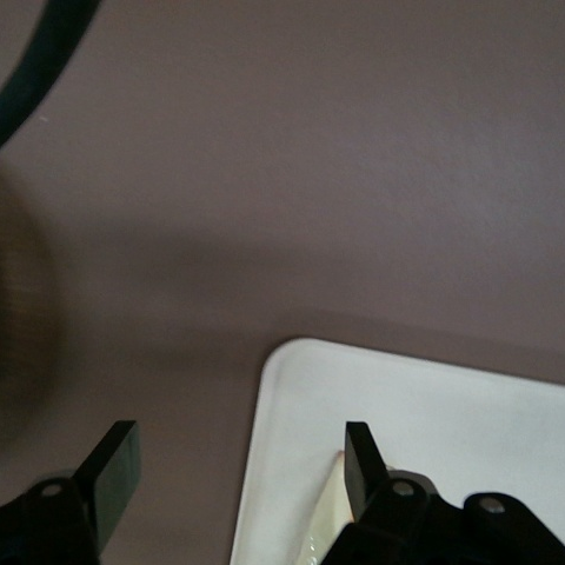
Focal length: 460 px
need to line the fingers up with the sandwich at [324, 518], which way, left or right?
Right for the sandwich at [324, 518].
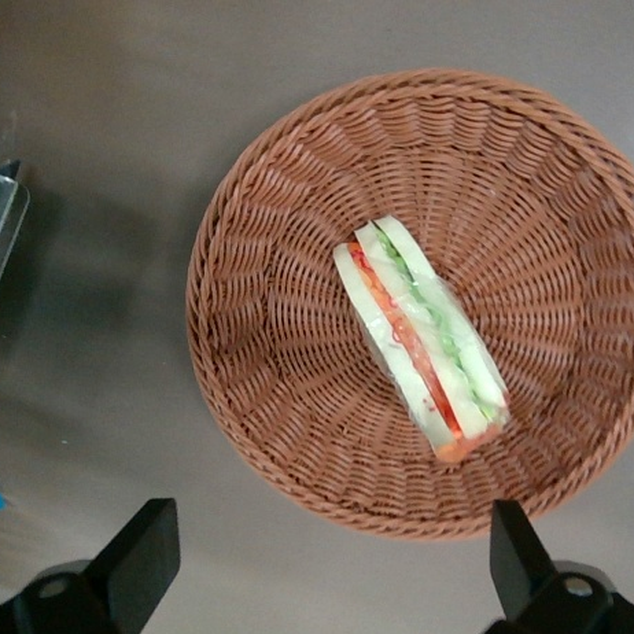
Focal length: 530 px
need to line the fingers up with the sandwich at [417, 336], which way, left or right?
Right for the sandwich at [417, 336].
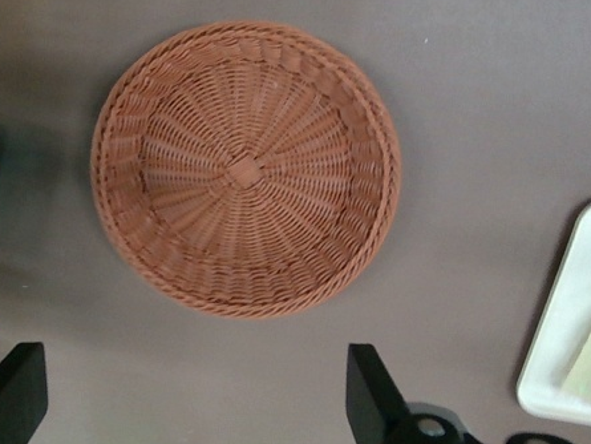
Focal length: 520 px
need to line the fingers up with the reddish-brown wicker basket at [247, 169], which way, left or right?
Right for the reddish-brown wicker basket at [247, 169].
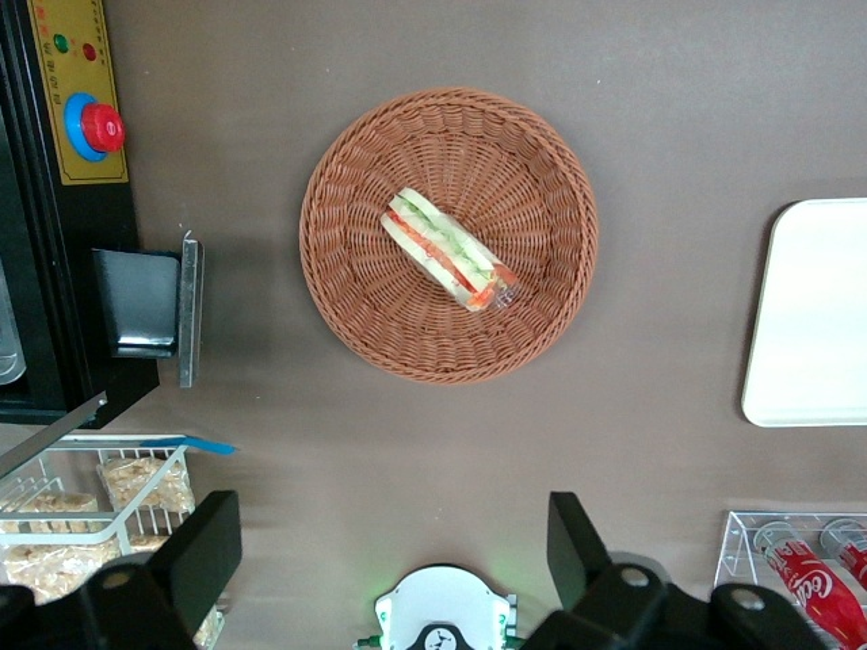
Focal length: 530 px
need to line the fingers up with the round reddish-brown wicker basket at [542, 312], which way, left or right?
Right for the round reddish-brown wicker basket at [542, 312].
